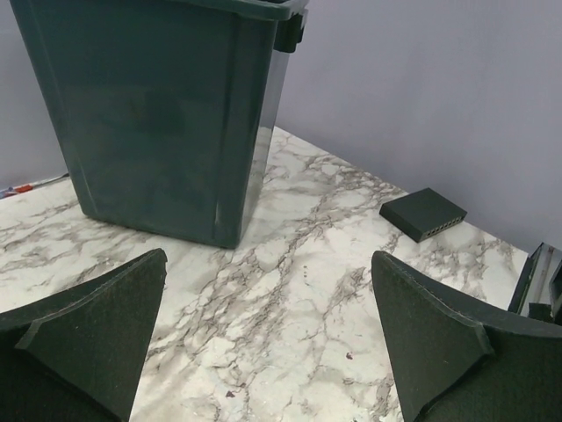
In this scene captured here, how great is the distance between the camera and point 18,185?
594 millimetres

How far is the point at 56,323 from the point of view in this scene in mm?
77

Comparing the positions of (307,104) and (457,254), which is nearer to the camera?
(457,254)

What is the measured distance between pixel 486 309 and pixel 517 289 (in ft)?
2.000

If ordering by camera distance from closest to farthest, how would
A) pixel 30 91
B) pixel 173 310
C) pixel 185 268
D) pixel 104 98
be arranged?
pixel 104 98 → pixel 173 310 → pixel 185 268 → pixel 30 91

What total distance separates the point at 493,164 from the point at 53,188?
2.721ft

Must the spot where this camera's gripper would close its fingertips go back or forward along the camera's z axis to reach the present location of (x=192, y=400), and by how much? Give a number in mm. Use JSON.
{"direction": "forward", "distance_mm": 209}

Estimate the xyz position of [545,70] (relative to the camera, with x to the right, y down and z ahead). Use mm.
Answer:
(443, -244, 576)

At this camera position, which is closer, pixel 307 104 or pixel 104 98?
pixel 104 98

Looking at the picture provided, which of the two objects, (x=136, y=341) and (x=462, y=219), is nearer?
(x=136, y=341)

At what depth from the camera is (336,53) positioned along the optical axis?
31.62 inches

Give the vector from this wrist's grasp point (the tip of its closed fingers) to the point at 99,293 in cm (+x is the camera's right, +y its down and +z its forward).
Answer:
(-4.5, 0.3, -5.3)

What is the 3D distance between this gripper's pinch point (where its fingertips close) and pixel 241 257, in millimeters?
395

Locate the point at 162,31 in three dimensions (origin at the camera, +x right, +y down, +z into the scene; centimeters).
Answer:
(-12.3, -18.5, 34.3)

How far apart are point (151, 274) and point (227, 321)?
0.328 m

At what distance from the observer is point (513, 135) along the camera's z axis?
64.0 cm

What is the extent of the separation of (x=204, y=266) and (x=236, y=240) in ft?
0.204

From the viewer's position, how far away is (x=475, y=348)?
2.76 inches

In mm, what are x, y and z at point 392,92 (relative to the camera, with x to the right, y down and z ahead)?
(240, -269, 754)

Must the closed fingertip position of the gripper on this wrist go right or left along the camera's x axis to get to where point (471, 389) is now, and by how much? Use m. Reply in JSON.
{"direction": "right", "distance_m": 0.047}

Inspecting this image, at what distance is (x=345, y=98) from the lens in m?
0.832

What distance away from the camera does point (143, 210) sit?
50.6 cm

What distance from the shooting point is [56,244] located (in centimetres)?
49.6

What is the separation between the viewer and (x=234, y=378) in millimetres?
383

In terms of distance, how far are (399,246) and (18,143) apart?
2.224 ft

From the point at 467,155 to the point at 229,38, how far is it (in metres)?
0.566

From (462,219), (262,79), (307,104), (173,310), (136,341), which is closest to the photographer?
(136,341)
